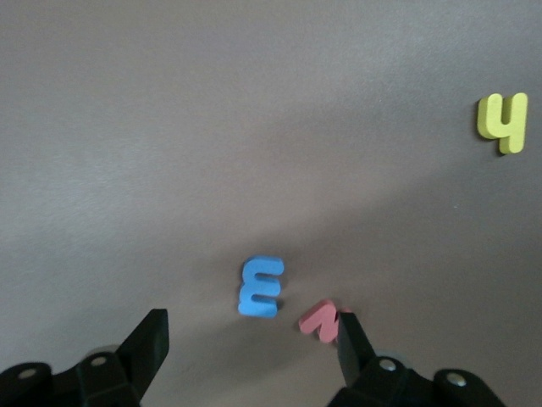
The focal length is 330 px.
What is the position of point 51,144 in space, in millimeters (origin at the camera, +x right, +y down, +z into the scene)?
(-129, -36, 188)

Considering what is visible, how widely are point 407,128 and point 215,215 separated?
0.125 meters

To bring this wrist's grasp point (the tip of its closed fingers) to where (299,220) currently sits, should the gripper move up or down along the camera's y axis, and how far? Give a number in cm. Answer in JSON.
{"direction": "up", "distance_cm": 5.4}

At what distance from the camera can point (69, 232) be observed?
0.197 meters

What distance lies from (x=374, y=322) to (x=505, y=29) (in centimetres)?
18.9

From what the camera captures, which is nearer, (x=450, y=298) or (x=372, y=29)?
(x=372, y=29)

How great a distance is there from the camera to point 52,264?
0.200m

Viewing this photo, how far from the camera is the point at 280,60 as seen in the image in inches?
7.25

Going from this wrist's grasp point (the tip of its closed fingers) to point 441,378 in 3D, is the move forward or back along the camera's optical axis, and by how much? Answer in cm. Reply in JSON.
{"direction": "back", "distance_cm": 6.4}

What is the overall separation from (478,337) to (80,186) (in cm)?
26.9

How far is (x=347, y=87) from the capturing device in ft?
0.615

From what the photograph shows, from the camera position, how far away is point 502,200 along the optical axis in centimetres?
20.1

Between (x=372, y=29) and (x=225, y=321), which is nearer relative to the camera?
(x=372, y=29)

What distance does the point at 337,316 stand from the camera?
0.209 metres

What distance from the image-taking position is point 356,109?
190mm

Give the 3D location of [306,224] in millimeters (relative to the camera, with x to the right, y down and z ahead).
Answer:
(20, 10, 200)

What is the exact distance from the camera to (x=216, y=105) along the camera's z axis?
0.187 metres

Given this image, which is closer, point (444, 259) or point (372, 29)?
point (372, 29)

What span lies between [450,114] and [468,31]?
4.6 cm

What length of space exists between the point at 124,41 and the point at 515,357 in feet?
1.029

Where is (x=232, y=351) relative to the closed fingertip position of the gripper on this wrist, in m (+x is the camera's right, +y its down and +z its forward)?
(-0.016, 0.032, 0.048)

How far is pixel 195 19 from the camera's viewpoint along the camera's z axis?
179 mm

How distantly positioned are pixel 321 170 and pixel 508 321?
0.529 ft

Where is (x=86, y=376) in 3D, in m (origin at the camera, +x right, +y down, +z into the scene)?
(-0.060, 0.054, 0.104)

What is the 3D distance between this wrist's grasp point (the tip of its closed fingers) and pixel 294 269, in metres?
0.052
